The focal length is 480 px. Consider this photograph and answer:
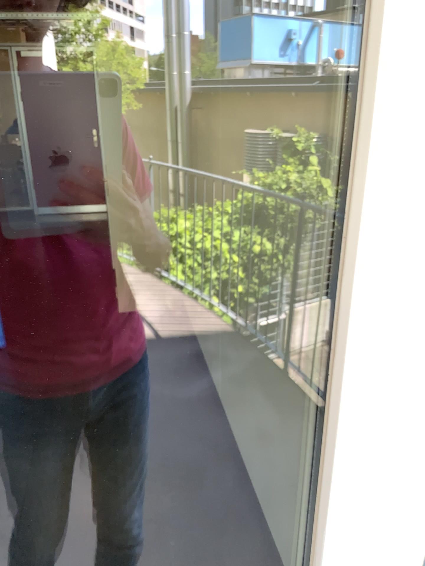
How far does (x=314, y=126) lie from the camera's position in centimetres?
108

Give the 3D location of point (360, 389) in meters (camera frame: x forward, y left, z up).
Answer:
(0.43, -0.13, -0.10)

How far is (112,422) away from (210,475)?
1070 mm

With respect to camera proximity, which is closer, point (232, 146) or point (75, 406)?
point (75, 406)

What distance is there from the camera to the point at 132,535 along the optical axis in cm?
139

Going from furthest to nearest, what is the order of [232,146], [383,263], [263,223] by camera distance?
[232,146], [263,223], [383,263]

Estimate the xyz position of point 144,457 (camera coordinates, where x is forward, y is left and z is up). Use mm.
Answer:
(2057, 293, -783)

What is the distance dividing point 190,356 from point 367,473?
100 inches

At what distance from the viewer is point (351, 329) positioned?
0.40 m

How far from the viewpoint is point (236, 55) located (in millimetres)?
1682

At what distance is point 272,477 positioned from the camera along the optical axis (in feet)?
5.15

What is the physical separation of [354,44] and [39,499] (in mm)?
1184

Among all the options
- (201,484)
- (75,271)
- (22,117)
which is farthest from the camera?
(201,484)

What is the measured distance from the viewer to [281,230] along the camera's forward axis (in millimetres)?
1388

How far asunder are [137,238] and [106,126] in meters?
0.29

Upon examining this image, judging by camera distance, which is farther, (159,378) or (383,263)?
(159,378)

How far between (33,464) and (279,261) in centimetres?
85

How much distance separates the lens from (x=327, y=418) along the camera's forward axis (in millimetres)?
449

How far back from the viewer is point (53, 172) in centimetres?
73

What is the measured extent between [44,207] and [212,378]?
1766 millimetres

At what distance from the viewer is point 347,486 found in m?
0.47

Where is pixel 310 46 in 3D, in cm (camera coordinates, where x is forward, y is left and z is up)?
(105, -22, 51)

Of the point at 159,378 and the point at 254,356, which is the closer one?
the point at 254,356
